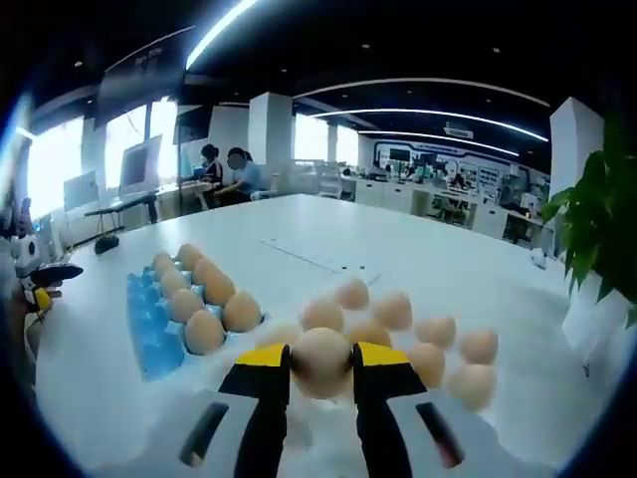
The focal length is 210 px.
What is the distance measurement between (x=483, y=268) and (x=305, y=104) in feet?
19.498

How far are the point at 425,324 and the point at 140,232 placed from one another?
2.583 ft

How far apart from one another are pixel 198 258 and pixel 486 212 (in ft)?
8.309

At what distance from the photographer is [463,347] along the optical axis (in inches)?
5.73

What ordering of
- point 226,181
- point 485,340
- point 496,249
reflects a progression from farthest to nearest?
point 226,181, point 496,249, point 485,340

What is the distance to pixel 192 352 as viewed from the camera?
0.474 ft

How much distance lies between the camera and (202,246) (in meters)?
0.435

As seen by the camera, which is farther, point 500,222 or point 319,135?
point 319,135

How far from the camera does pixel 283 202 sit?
2.995 feet

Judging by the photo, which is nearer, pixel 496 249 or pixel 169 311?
pixel 169 311

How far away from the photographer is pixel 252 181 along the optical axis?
7.323 feet

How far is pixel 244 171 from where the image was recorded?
218.6cm

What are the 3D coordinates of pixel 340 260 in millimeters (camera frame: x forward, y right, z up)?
(405, 37, -28)

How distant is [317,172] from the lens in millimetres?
2051

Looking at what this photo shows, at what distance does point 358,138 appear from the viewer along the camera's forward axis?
5.722m

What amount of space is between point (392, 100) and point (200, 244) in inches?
195.55

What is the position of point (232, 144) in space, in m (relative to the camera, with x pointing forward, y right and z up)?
(4.383, -2.185, 2.479)
